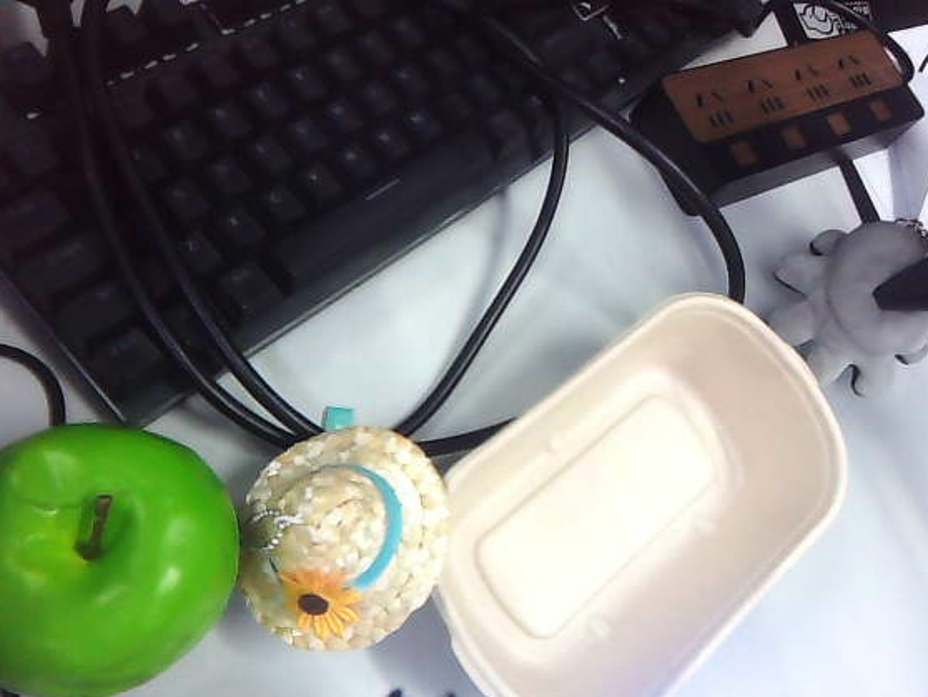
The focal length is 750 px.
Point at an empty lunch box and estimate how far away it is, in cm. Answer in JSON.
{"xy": [782, 501], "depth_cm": 36.2}
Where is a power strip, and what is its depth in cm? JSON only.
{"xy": [782, 100], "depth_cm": 43.7}
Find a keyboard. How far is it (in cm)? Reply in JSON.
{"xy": [285, 150], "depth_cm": 30.0}
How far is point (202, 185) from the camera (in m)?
0.285
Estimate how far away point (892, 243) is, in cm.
34.5
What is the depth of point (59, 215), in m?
0.261
